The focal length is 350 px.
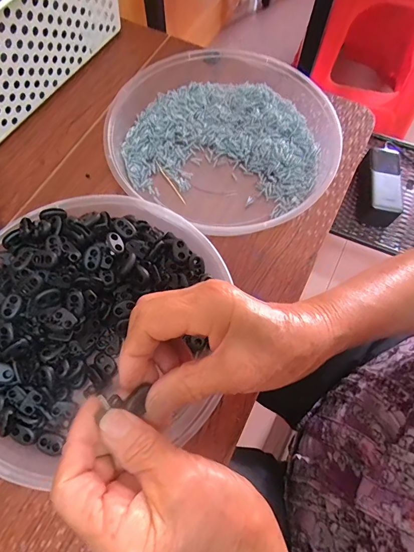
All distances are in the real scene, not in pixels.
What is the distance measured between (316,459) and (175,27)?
1.126 meters

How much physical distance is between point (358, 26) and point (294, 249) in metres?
0.897

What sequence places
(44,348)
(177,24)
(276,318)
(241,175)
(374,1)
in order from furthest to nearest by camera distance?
1. (177,24)
2. (374,1)
3. (241,175)
4. (44,348)
5. (276,318)

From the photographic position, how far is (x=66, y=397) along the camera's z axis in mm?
282

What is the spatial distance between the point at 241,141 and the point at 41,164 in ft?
0.718

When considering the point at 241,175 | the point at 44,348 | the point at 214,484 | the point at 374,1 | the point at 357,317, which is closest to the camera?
the point at 214,484

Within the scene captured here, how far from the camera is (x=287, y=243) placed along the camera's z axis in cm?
35.1

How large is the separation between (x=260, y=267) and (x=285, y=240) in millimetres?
42

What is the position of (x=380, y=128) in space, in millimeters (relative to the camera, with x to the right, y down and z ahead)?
(507, -430, 1023)

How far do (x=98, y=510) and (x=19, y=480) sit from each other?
0.340 feet

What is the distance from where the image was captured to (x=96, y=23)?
41.6 cm

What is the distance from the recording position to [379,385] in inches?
12.25

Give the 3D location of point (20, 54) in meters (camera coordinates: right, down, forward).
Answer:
(-0.187, -0.222, 0.352)

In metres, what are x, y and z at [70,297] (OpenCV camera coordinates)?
(-0.107, 0.017, 0.276)

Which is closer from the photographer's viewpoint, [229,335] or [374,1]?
[229,335]

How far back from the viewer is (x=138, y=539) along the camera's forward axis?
15.5 centimetres

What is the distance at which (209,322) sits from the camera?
18.7 centimetres

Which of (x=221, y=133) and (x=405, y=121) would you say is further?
(x=405, y=121)

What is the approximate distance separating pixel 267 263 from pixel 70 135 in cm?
26.0

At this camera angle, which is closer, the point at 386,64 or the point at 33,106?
the point at 33,106

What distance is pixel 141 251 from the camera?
0.301 meters

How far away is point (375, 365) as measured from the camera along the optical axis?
1.162 feet

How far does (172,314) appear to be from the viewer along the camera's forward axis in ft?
0.613
